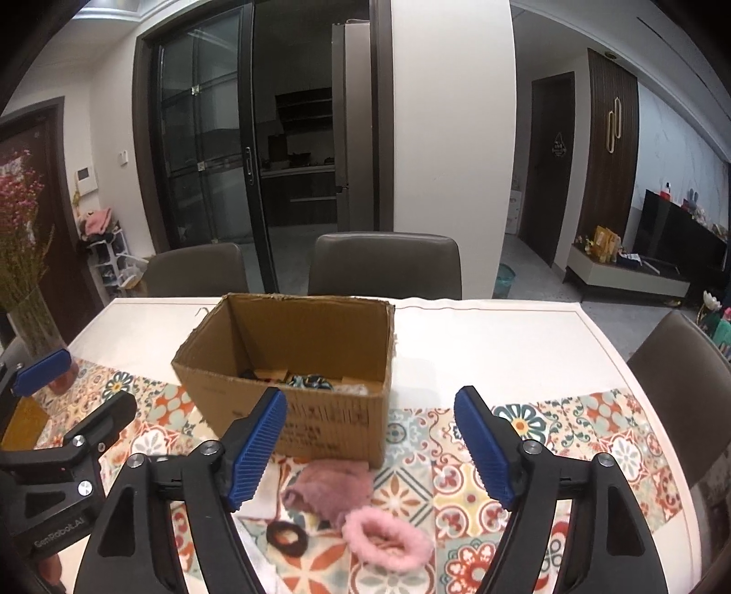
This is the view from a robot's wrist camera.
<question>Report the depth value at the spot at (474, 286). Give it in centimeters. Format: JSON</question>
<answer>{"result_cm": 149}</answer>
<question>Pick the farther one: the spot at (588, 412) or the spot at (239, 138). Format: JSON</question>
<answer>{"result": "spot at (239, 138)"}</answer>
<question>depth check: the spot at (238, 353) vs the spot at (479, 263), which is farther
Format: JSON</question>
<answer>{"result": "spot at (479, 263)"}</answer>
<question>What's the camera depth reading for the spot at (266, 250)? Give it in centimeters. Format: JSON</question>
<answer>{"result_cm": 153}</answer>
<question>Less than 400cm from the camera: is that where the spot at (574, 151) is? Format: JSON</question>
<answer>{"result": true}</answer>
